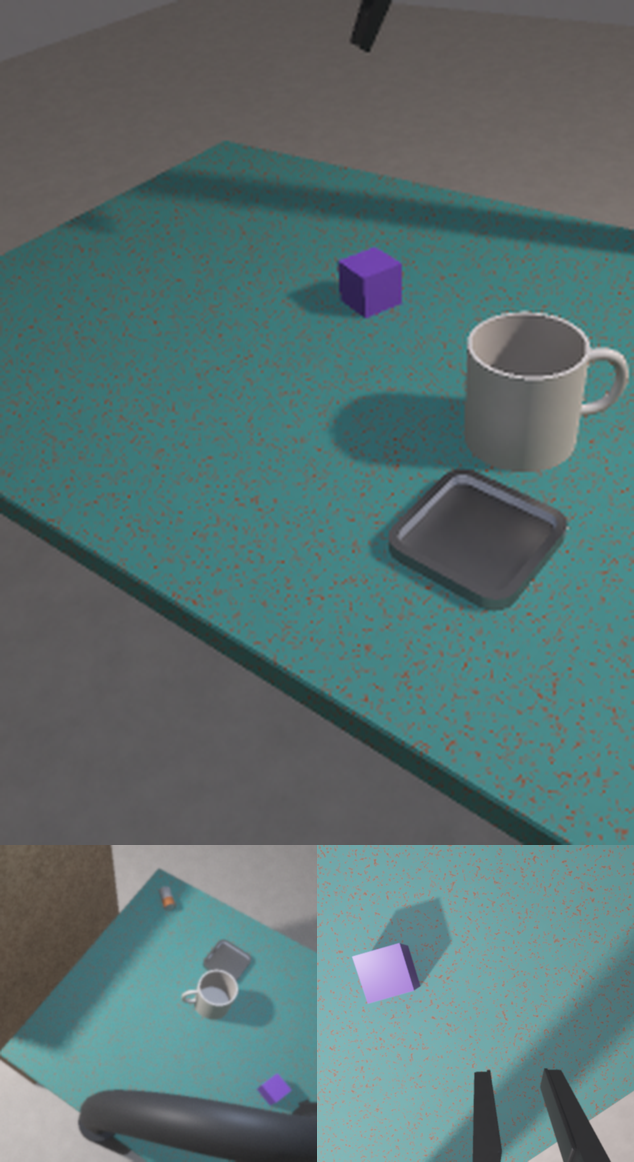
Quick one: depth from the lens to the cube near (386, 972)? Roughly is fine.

I'd estimate 274 millimetres.

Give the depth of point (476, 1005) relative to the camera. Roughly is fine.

331 millimetres from the camera.

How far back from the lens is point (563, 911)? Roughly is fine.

Somewhere near 321 millimetres.

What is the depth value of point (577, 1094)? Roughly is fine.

Looks like 353 millimetres.

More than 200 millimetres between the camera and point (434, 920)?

yes

